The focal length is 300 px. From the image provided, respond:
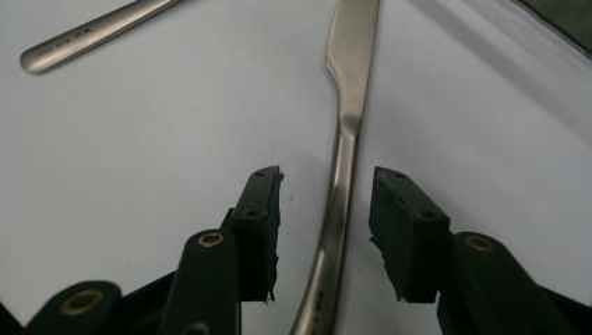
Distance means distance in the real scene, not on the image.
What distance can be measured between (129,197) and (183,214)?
0.028 meters

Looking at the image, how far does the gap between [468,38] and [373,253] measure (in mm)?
108

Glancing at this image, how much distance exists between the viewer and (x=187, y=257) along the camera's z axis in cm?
6.3

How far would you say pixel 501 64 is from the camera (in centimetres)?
13.7

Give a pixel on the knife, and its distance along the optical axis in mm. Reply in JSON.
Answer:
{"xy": [341, 161], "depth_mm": 137}

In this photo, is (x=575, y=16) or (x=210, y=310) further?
(x=575, y=16)

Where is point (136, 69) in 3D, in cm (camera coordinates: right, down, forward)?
(-7.8, -4.8, 14.8)

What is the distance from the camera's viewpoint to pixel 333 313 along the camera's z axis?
12.9cm

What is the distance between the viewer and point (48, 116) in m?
0.149

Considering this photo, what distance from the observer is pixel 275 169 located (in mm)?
102

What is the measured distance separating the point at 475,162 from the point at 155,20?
0.546ft

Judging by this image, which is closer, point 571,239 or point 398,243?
point 398,243

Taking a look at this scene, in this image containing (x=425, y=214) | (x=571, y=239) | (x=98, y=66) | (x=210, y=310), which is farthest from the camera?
(x=98, y=66)

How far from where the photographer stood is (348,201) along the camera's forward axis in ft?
0.441

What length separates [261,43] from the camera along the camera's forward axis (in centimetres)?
14.5

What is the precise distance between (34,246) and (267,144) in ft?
0.394

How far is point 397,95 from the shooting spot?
13.9cm

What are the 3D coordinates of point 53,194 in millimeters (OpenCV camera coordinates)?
(-116, 13, 144)
